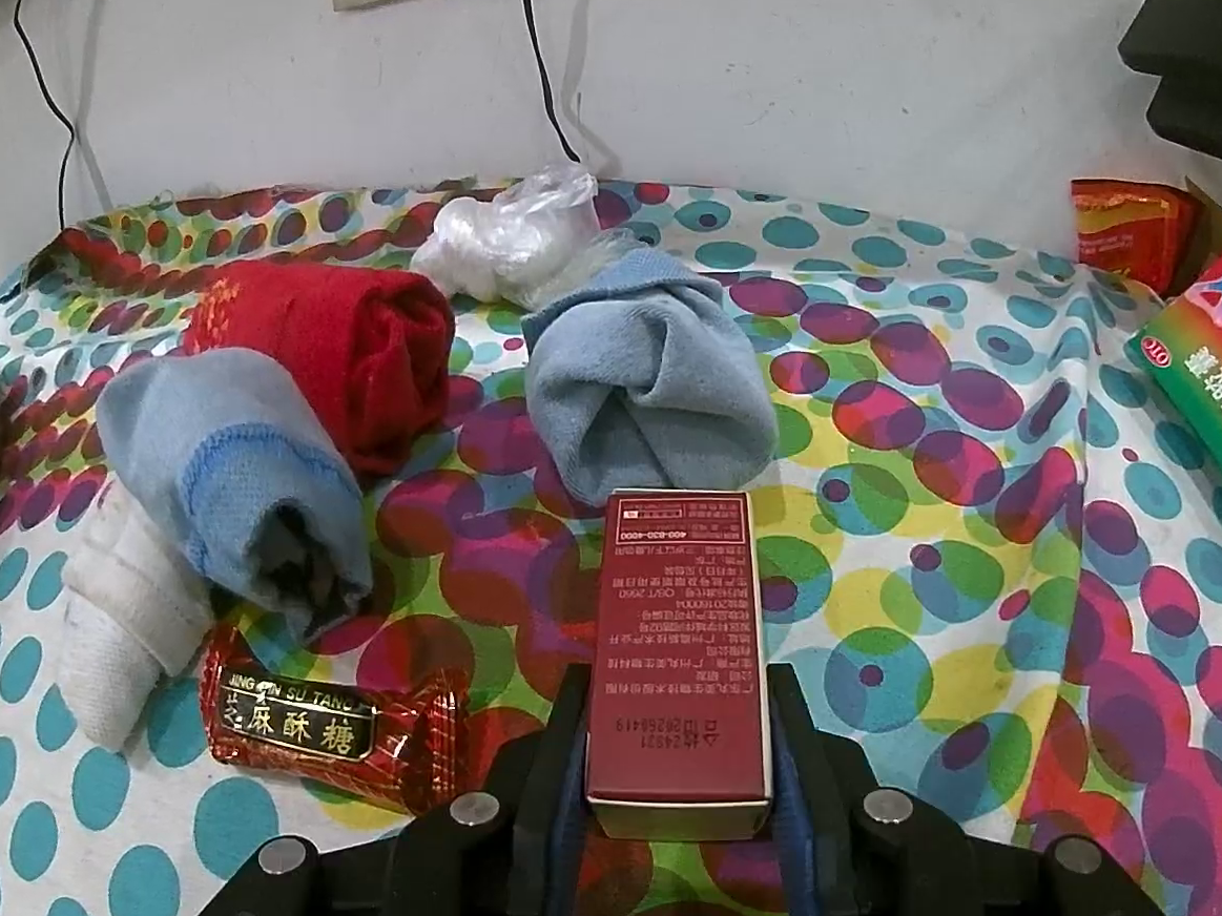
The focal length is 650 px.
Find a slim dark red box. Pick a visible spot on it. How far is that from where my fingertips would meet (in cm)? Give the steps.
Where the fingertips would meet: pixel (682, 699), depth: about 12.9 cm
Slim dark red box: pixel (676, 729), depth: about 9.7 cm
Ahead = object depth - fingertip depth = 9.7 - 12.9 = -3.2 cm
Right of the fingertips: about -0.1 cm
Down from the fingertips: about -0.4 cm
Total distance = sqrt(ahead^2 + right^2 + down^2) = sqrt((-3.2)^2 + (-0.1)^2 + (-0.4)^2) = 3.2 cm
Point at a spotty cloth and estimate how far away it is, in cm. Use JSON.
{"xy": [1014, 583], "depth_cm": 13.9}
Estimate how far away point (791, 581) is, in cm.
14.8
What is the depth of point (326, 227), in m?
0.274
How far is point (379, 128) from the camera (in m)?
0.260
